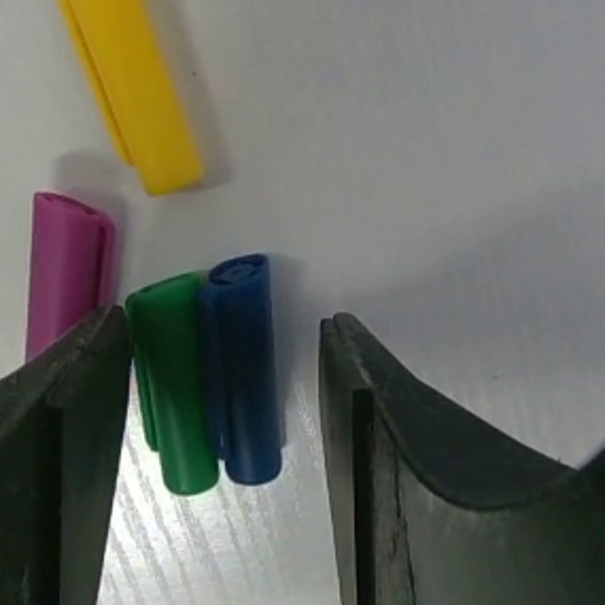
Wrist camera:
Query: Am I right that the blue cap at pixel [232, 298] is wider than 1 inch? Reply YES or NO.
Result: NO.
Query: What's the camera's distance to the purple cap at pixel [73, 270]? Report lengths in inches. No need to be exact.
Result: 6
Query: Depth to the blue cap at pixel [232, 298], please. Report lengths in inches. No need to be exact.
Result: 6
